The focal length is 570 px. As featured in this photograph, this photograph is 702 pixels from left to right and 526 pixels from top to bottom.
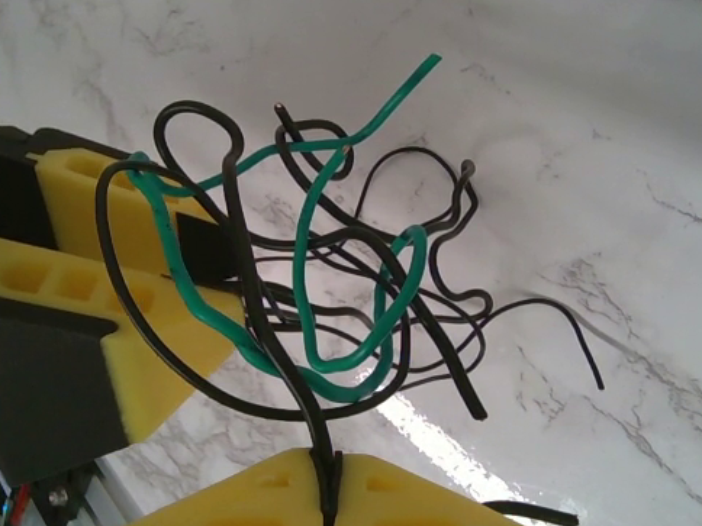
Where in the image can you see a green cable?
(399,99)

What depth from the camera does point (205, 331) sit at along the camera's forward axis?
135mm

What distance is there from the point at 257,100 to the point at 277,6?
4.9 cm

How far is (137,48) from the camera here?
1.199ft

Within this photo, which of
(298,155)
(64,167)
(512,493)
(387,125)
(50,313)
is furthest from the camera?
(298,155)

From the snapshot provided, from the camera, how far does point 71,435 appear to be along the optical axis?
0.415 ft

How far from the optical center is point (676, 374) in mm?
187

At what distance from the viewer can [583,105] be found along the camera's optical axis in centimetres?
20.6

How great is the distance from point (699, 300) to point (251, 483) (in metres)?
0.164

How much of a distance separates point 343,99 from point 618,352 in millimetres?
159

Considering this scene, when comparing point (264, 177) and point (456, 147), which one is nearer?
point (456, 147)

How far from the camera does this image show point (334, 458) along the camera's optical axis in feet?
0.282

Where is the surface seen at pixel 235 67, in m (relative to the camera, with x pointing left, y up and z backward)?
(0.063, 0.107, -0.311)

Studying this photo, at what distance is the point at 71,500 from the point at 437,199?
335 mm

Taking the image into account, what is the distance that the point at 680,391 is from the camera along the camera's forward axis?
186 millimetres

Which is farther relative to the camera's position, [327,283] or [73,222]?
[327,283]

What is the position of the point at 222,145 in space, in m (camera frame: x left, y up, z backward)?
(0.071, 0.065, -0.315)

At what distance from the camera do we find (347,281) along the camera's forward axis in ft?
0.863
